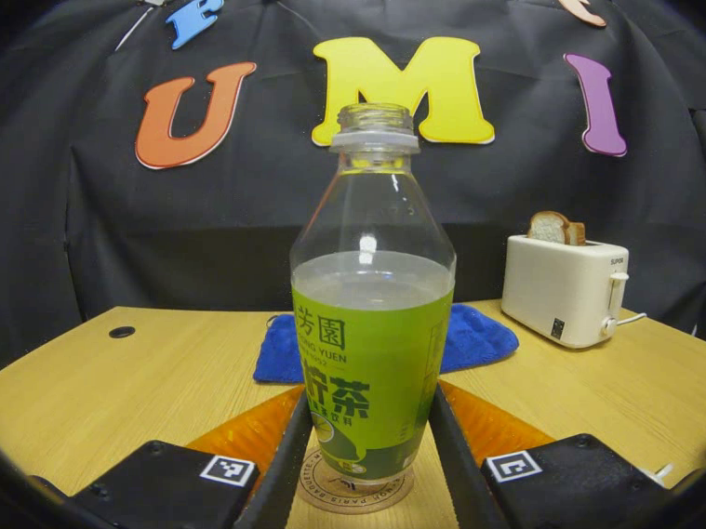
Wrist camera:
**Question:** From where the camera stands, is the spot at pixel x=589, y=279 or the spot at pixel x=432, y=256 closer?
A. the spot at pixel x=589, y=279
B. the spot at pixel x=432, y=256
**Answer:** B. the spot at pixel x=432, y=256

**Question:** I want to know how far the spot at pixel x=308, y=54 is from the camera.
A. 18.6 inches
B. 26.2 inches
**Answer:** A. 18.6 inches

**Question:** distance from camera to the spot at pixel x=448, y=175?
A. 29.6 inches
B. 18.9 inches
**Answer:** B. 18.9 inches

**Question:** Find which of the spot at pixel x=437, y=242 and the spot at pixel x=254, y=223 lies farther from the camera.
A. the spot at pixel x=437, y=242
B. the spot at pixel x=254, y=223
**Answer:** B. the spot at pixel x=254, y=223

